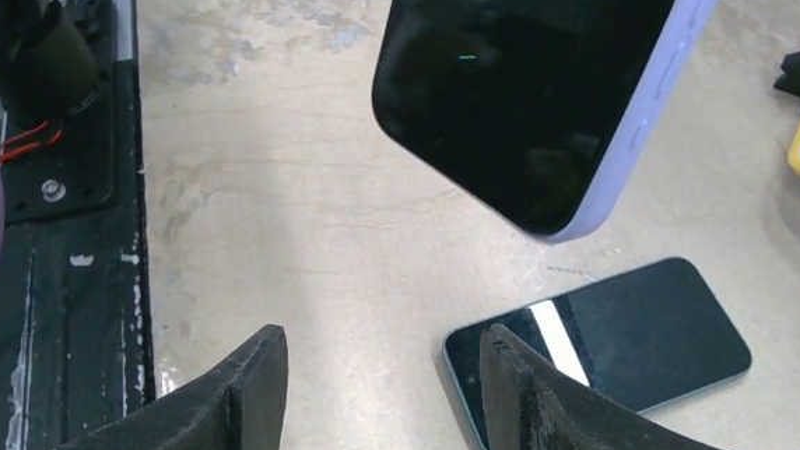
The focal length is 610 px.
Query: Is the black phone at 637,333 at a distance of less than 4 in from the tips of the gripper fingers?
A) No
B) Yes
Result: A
